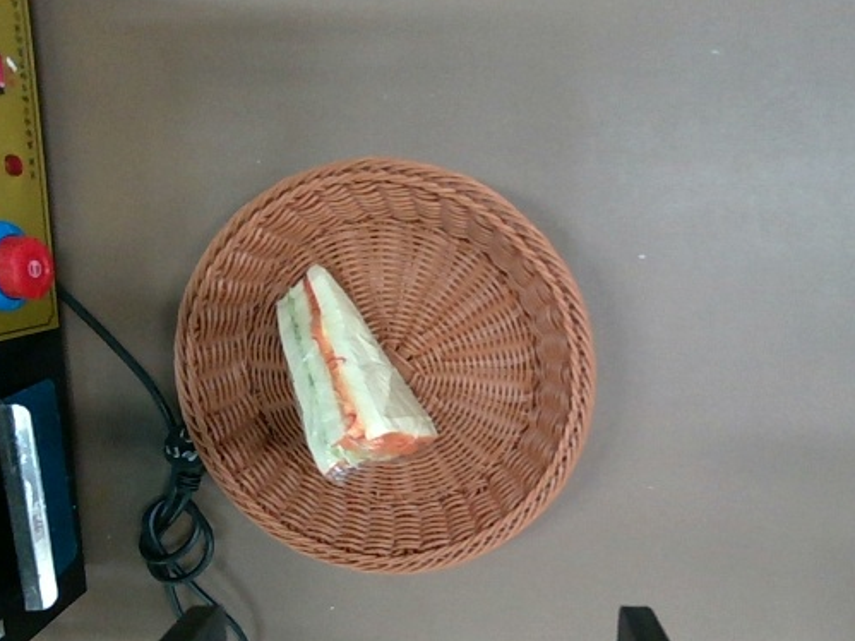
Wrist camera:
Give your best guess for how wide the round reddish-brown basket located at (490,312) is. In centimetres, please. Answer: about 28.9 cm
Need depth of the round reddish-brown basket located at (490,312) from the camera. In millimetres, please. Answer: about 482 mm
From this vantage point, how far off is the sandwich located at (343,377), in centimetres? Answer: about 41.3 cm
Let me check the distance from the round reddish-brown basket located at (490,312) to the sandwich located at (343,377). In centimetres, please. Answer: about 12.6 cm
